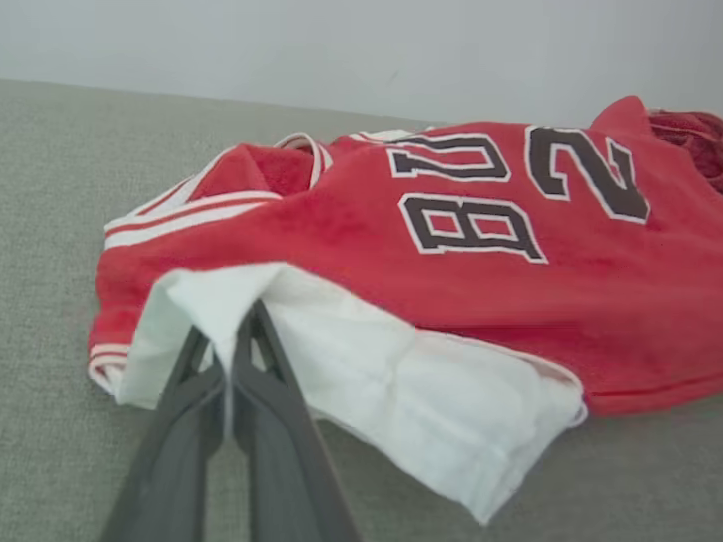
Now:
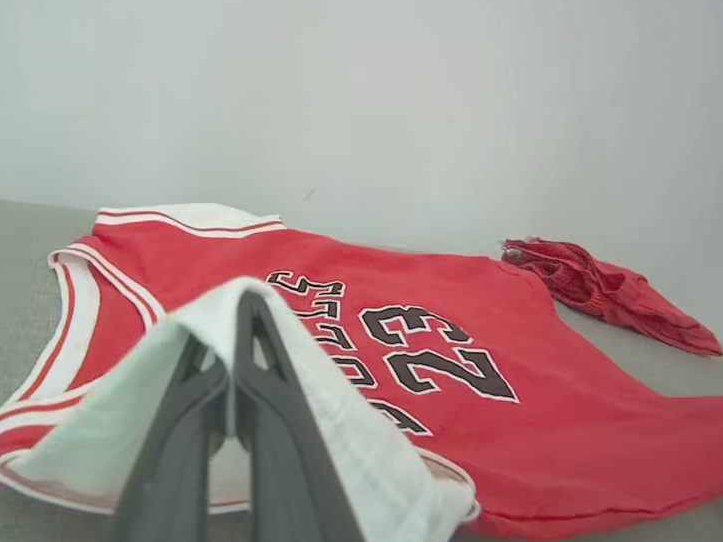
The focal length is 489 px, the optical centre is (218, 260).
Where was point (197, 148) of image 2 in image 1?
[271, 33]
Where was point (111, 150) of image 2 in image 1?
[180, 42]
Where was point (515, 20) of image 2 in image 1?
out of view
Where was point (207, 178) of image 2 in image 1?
[282, 67]
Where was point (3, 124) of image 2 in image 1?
[69, 21]
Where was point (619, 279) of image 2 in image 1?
out of view
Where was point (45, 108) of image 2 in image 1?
[111, 0]
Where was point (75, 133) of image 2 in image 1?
[143, 25]
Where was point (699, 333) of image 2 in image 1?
out of view
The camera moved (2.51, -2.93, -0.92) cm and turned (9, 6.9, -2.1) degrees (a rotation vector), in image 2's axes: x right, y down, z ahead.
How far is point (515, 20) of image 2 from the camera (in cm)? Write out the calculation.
In image 1: out of view, so can't triangulate
Depth ≈ 59.9 cm
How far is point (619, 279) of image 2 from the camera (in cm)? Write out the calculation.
In image 1: out of view, so can't triangulate
Depth ≈ 44.8 cm
